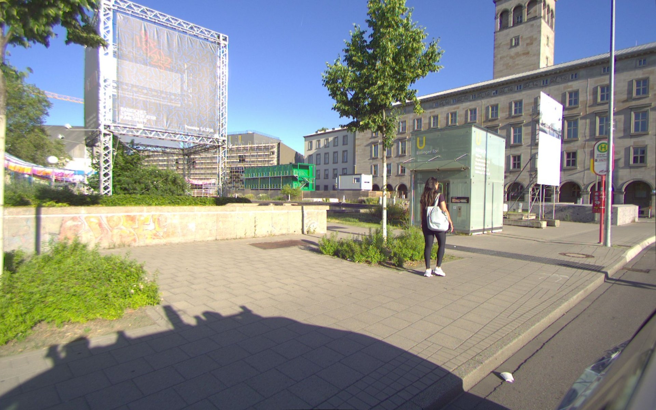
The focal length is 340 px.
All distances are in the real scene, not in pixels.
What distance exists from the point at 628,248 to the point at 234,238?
37.4 ft

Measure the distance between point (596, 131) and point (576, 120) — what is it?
293 centimetres

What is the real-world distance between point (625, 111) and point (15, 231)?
59184 mm

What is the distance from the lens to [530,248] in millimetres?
9727

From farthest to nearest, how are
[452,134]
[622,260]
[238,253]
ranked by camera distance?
1. [452,134]
2. [622,260]
3. [238,253]

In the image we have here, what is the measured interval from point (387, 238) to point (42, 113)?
241 ft

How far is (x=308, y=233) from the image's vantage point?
37.8 feet

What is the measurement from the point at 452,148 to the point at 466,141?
24.3 inches

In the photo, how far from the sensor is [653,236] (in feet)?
43.8

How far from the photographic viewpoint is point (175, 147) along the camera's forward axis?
1986 centimetres

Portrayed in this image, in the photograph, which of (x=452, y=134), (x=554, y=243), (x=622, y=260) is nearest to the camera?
(x=622, y=260)

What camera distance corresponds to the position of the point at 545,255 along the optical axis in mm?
8456

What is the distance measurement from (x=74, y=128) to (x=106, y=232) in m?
8.08

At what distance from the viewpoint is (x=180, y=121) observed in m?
15.1

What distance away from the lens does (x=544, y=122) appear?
17682 mm

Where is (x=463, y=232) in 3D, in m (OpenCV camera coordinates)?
(5.54, 1.20, 13.47)

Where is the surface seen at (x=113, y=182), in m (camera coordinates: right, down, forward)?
(-8.99, -0.76, 14.50)

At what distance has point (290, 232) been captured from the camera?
36.6 feet

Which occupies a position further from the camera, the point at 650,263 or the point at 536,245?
the point at 536,245

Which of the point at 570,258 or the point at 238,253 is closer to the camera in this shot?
the point at 238,253

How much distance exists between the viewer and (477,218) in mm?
13540

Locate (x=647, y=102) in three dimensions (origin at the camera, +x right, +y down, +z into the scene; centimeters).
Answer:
(4000, -1170, 4187)

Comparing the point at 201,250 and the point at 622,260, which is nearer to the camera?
the point at 201,250
